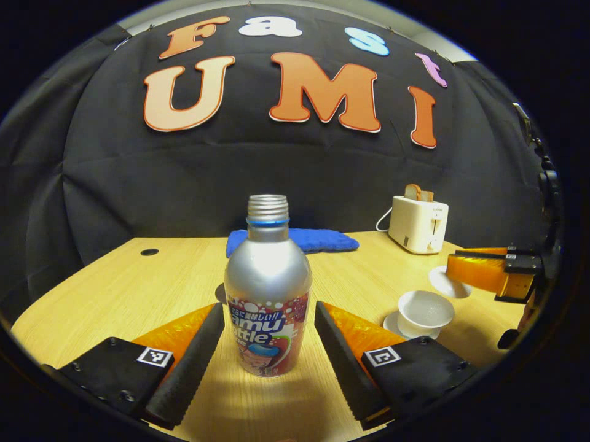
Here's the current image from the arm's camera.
The image puts the spot at [364, 248] at a depth of 500 mm.
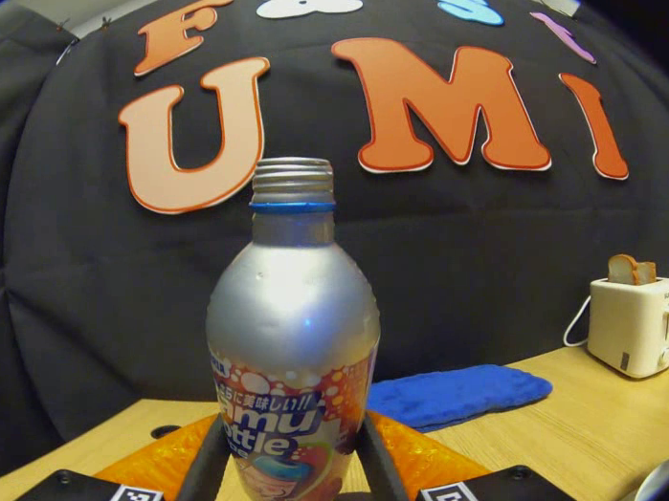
The image puts the spot at [282, 219] at a depth of 89 mm.
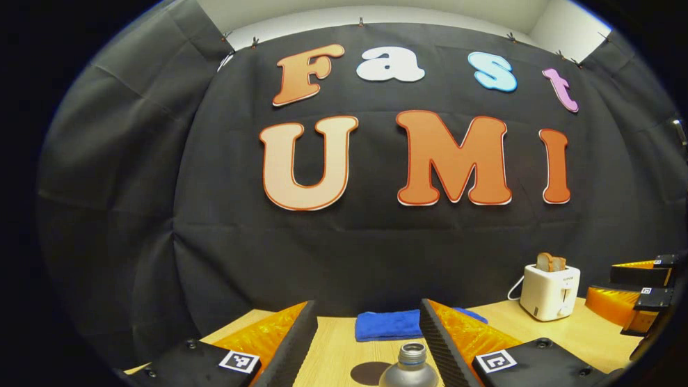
The image puts the spot at [463, 195] at a depth of 537 mm.
